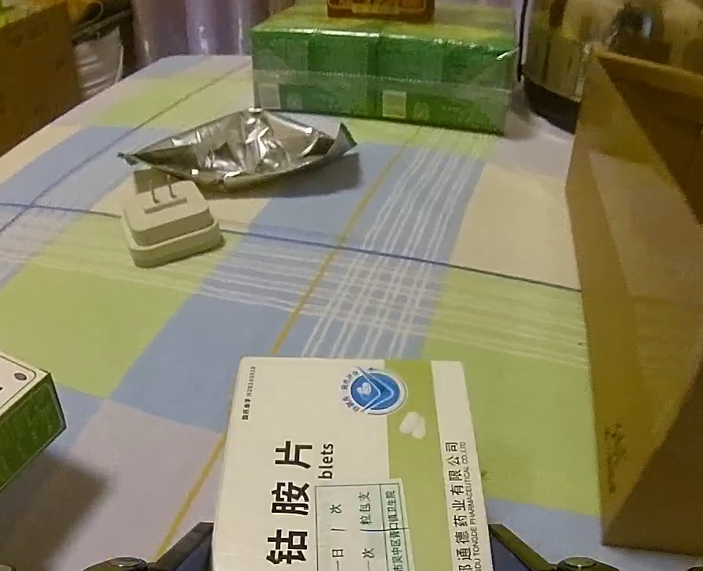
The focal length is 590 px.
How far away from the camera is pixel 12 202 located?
475mm

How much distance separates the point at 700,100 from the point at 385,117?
11.90 inches

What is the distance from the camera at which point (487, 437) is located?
268 mm

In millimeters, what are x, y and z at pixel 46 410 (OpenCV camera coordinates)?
(-123, 46, 213)

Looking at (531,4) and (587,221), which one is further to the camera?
(531,4)

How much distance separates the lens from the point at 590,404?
28.7 centimetres

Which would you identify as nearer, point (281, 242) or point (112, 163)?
point (281, 242)

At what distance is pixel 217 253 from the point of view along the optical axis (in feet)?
1.284

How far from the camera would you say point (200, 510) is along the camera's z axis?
0.762 feet

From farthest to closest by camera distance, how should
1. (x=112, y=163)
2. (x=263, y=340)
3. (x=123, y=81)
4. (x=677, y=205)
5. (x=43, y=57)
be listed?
(x=43, y=57) > (x=123, y=81) > (x=112, y=163) > (x=263, y=340) > (x=677, y=205)

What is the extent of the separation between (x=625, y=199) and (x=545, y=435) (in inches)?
4.82

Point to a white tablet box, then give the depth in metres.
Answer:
[352, 519], 0.112 metres

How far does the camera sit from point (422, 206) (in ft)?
1.455

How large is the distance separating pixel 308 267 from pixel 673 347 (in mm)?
241

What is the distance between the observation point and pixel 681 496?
18.8 cm

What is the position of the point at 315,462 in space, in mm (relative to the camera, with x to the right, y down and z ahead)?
(-8, 38, 122)

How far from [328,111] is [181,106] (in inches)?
6.80

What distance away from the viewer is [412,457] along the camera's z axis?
0.123m
